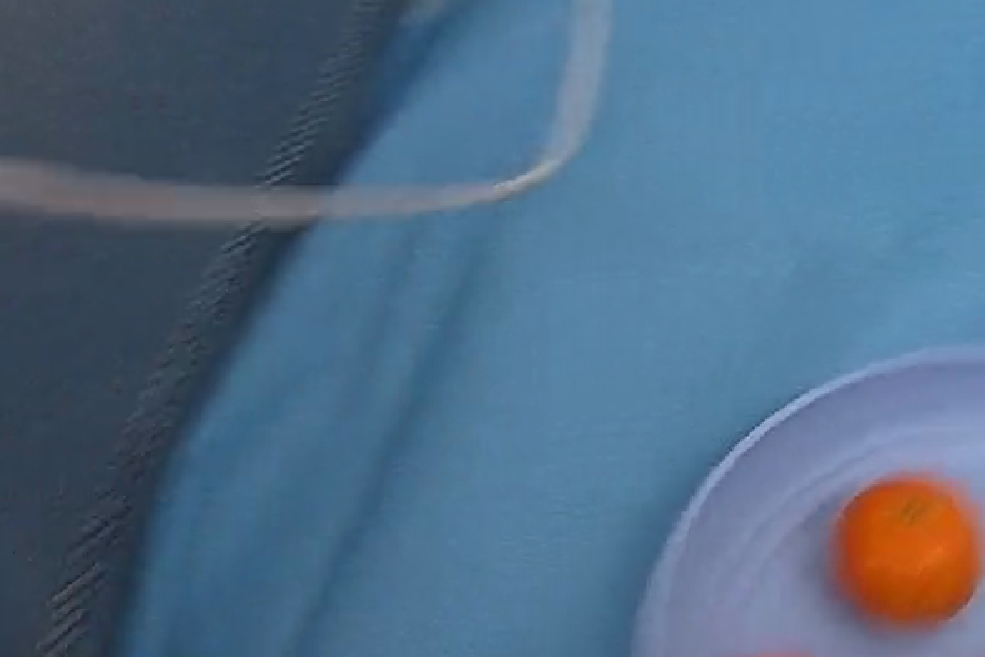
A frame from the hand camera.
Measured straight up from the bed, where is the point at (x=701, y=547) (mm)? 18 mm.
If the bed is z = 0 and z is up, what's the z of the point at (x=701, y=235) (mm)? 0 mm.
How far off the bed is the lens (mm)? 280 mm.
